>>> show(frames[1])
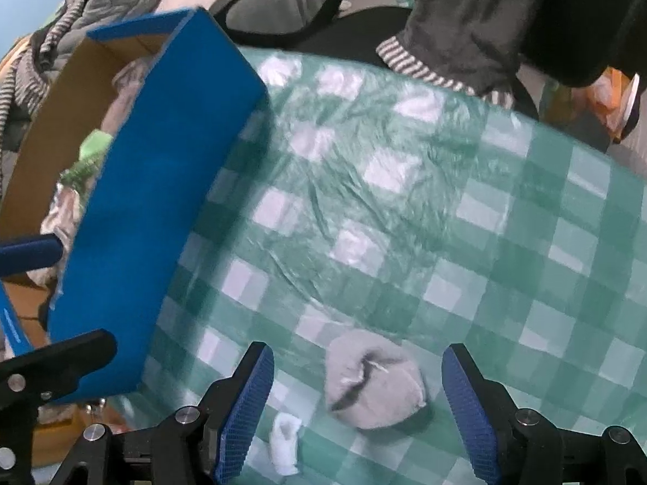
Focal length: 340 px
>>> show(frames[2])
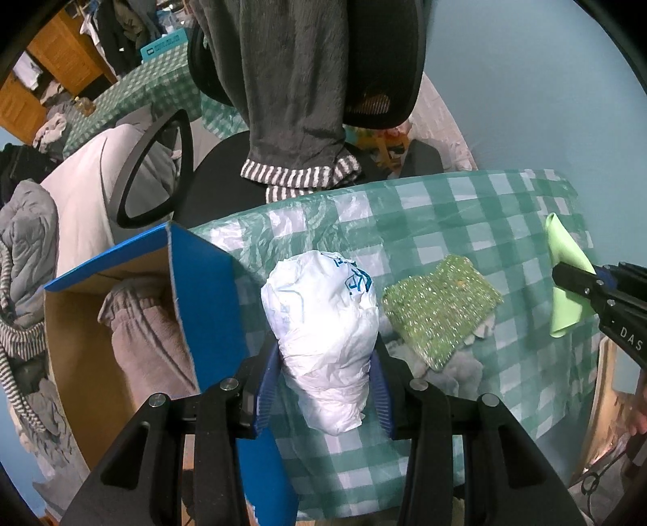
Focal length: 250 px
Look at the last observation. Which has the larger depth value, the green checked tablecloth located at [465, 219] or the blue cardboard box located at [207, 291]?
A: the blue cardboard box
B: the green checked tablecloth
B: the green checked tablecloth

